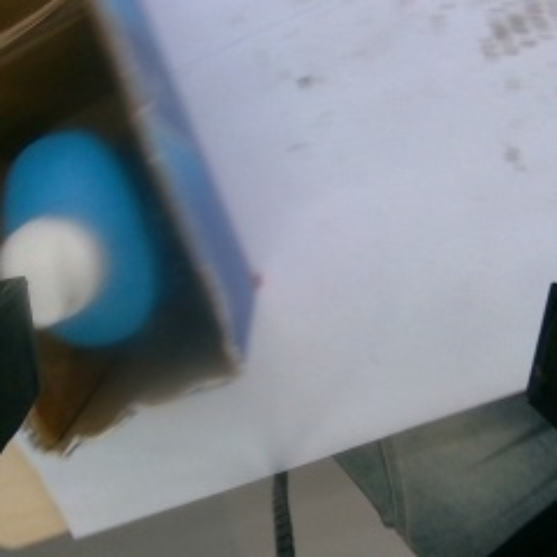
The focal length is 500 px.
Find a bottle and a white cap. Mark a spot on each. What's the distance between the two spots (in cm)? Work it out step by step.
Bottle: pixel (80, 244), depth ≈ 15.9 cm
White cap: pixel (49, 254), depth ≈ 15.3 cm
Gap in the image plane ≈ 0.8 cm
Depth gap = 15.9 − 15.3 = 0.6 cm
Total distance = √(gap in the image plane² + depth gap²) = √(0.8² + 0.6²) = 1.0 cm
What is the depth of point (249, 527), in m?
1.178
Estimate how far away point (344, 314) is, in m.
0.351
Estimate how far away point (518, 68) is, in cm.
31.3
